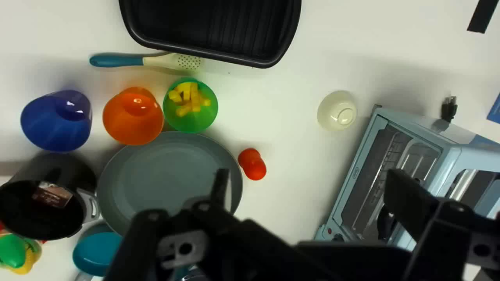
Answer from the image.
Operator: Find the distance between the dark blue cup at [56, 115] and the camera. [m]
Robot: It's about 0.39 m away.
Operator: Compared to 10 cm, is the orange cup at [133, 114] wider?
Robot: No.
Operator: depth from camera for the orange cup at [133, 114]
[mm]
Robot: Roughly 427 mm from the viewpoint.
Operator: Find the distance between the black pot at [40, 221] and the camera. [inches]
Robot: 17 in from the camera.
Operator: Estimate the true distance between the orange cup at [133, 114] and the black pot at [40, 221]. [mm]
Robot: About 213 mm, straight-line.
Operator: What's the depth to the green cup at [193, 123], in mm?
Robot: 436 mm.
